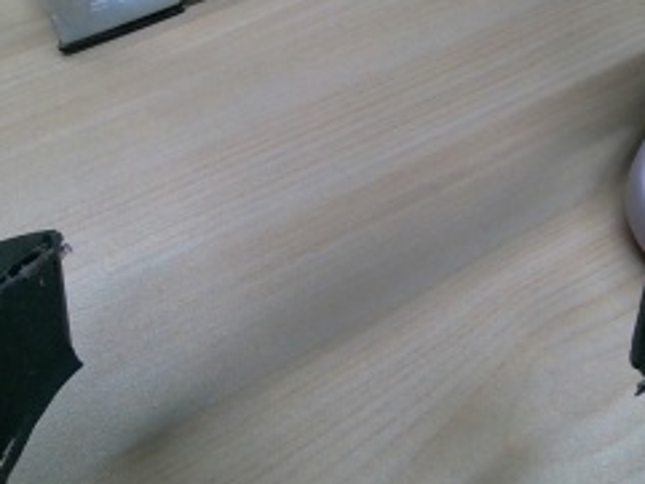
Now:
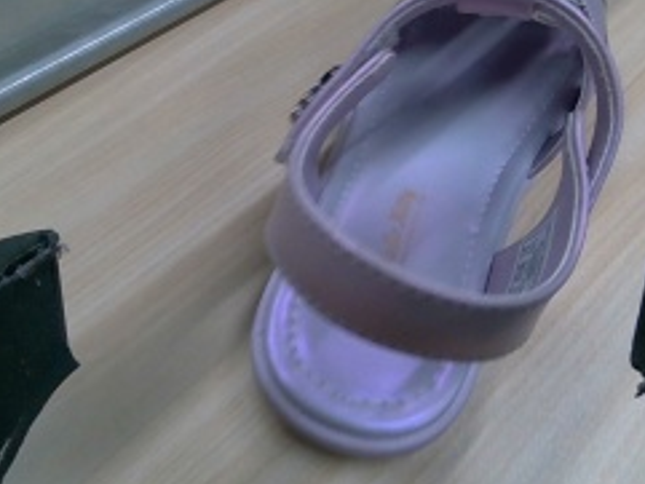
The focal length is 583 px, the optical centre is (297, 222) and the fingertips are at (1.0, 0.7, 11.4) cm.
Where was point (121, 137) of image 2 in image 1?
out of view
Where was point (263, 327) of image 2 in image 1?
out of view
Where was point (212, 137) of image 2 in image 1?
[559, 0]
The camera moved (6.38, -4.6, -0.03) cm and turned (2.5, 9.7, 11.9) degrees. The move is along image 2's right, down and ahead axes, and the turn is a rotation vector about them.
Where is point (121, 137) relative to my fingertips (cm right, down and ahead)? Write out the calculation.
Match in image 1: out of view, so can't triangulate
Estimated depth ≈ 19.0 cm
Right of the camera = (x - centre x) × depth / focal length = (121 - 297) × 19.0 / 583 = -5.7 cm
Down from the camera = (y - centre y) × depth / focal length = (137 - 222) × 19.0 / 583 = -2.8 cm
Offset = (right, down, depth) - fingertips = (-5.7, -2.8, 19.0) - (1.0, 0.7, 11.4) = (-6.7, -3.5, 7.6) cm
Is that point where the fingertips would close? no
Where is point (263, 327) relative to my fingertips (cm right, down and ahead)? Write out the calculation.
Match in image 1: out of view, so can't triangulate
Estimated depth ≈ 14.6 cm
Right of the camera = (x - centre x) × depth / focal length = (263 - 297) × 14.6 / 583 = -0.9 cm
Down from the camera = (y - centre y) × depth / focal length = (327 - 222) × 14.6 / 583 = 2.6 cm
Offset = (right, down, depth) - fingertips = (-0.9, 2.6, 14.6) - (1.0, 0.7, 11.4) = (-1.9, 1.9, 3.2) cm
Is that point where the fingertips would close? no
